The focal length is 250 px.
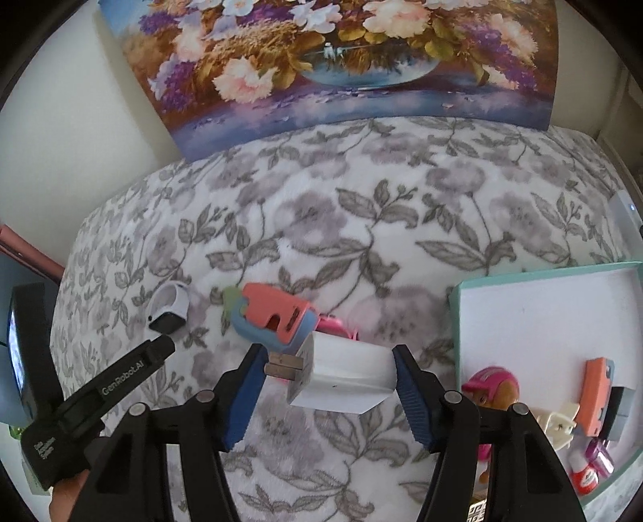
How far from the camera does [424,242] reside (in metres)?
0.198

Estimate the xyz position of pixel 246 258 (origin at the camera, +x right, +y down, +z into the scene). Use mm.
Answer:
(-77, -23, 230)

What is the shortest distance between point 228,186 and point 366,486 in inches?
13.77

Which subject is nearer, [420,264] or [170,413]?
[170,413]

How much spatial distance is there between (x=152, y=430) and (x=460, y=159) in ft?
1.056

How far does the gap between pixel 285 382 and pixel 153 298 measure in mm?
175

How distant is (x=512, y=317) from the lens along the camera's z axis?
6.13 inches

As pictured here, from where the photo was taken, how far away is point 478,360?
153mm

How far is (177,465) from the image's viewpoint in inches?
6.63

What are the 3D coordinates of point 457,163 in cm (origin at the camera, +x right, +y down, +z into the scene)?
(14.3, -13.1, 22.0)

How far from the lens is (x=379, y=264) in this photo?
0.200 m

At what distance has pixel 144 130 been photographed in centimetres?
31.5

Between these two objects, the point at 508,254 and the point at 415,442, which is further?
the point at 508,254

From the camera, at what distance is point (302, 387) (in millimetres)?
100

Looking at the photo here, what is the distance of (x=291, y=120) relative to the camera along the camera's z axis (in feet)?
0.932

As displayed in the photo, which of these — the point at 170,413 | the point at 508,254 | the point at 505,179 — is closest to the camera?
the point at 170,413

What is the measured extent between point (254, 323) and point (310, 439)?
0.329ft
